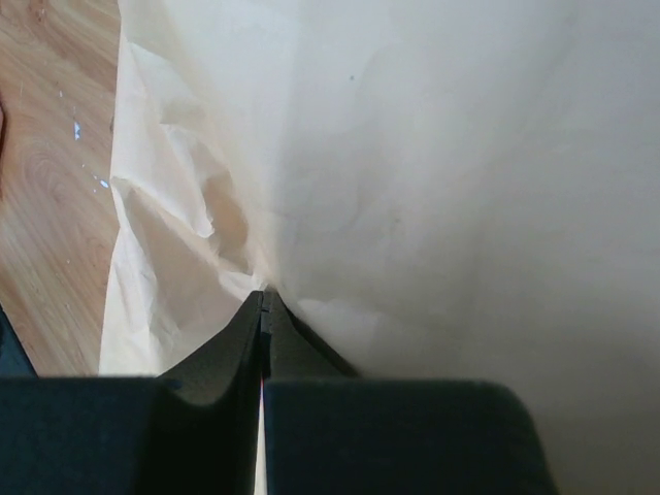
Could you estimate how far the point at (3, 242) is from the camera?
35.6 cm
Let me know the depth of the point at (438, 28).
11.1 cm
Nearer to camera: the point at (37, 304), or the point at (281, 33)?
The point at (281, 33)
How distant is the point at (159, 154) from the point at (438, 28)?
11.0 cm
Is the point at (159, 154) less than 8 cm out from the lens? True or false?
False
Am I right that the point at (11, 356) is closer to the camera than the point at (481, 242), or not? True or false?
False
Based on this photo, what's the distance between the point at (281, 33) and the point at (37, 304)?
29.8 cm
